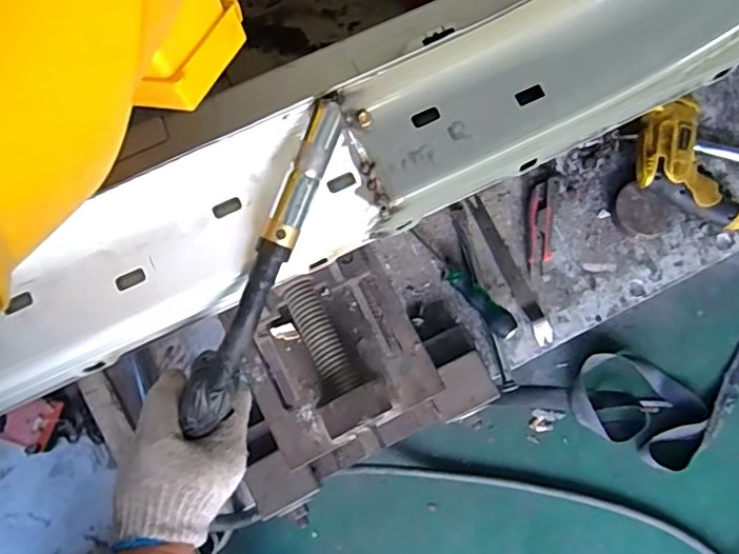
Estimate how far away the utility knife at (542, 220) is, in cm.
87.7
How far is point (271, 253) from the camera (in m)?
0.390
